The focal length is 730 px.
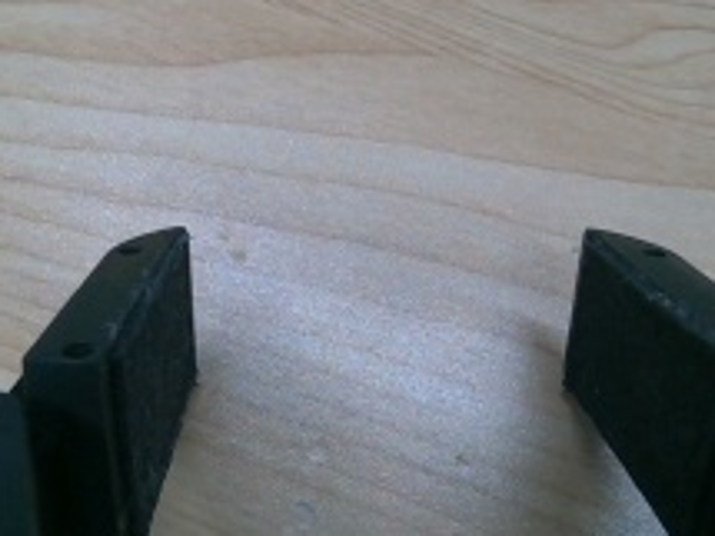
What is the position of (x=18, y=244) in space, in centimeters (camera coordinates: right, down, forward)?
(-5.7, -0.4, 11.8)

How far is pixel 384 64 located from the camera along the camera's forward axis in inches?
5.46

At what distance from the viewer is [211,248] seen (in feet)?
0.389

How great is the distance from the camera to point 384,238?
121 mm

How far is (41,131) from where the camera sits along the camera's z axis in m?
0.129

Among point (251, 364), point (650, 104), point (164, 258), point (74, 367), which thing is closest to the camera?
point (74, 367)

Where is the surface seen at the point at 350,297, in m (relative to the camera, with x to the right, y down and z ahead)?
(-0.001, 0.005, 0.115)

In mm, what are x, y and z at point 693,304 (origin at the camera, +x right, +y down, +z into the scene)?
(34, 4, 76)

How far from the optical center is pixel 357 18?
144 millimetres

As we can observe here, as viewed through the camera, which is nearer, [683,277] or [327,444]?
[683,277]

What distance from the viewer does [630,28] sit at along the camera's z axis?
146 mm

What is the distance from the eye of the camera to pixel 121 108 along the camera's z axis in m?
0.132

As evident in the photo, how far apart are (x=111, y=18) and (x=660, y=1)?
11.2 cm

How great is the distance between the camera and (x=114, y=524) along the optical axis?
68 millimetres

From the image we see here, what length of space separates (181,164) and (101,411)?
6.9 centimetres

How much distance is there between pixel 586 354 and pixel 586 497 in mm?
20

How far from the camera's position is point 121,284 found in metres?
0.078

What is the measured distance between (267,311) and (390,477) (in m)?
0.032

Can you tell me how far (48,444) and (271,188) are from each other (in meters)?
0.067

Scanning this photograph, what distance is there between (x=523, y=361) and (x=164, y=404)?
0.184 ft

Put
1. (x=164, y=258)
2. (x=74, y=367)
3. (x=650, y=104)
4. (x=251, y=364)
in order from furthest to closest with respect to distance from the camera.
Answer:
(x=650, y=104), (x=251, y=364), (x=164, y=258), (x=74, y=367)

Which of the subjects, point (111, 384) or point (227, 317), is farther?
point (227, 317)
